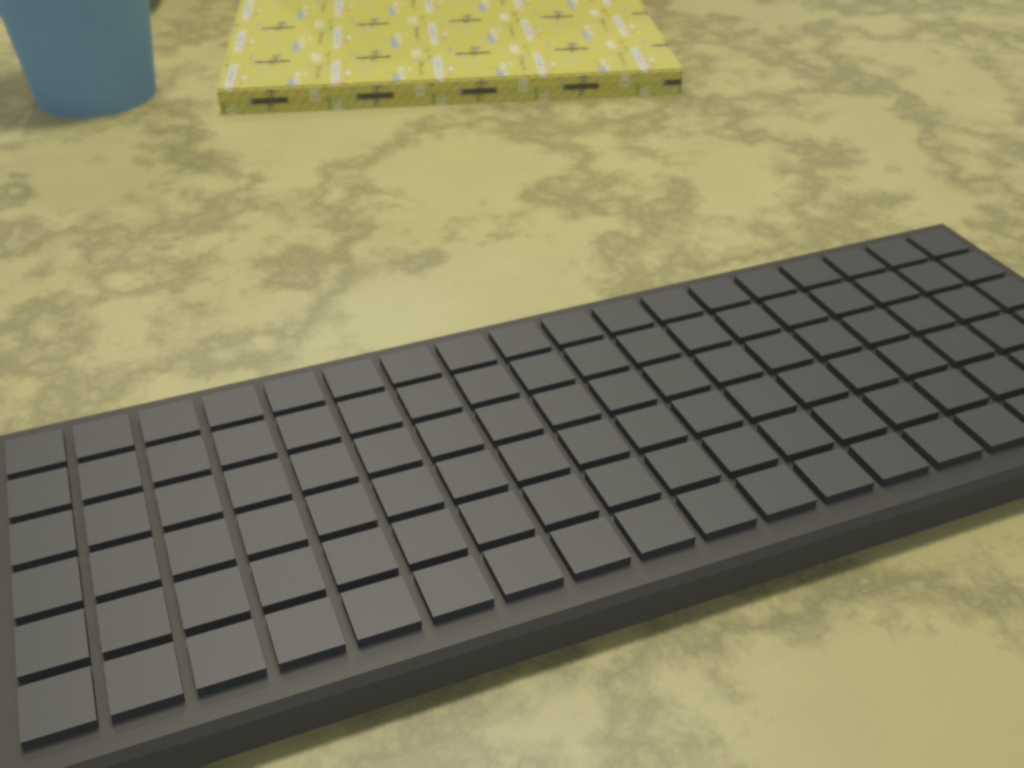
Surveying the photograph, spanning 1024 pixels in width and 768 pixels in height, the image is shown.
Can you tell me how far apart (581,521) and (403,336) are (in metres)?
0.126

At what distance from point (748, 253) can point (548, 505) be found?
187mm

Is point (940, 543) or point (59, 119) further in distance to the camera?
point (59, 119)

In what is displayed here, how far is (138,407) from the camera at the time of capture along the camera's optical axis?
0.339 meters

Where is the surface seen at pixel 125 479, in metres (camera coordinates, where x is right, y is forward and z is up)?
(-0.109, 0.308, -0.027)

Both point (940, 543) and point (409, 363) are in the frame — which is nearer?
point (940, 543)

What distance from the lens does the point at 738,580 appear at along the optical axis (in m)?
0.291

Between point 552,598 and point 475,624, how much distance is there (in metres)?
0.021

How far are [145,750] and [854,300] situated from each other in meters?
0.268

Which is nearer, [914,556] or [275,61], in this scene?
[914,556]

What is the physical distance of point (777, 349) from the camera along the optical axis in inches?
14.08

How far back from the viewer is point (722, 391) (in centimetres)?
34.5

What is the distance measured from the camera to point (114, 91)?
0.548 meters

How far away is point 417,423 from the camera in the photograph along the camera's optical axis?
1.087 feet

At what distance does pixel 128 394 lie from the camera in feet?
1.206

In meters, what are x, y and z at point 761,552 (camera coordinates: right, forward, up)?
(0.066, 0.290, -0.045)

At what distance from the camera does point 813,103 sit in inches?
22.19

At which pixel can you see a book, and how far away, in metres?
(439, 54), 0.583 metres
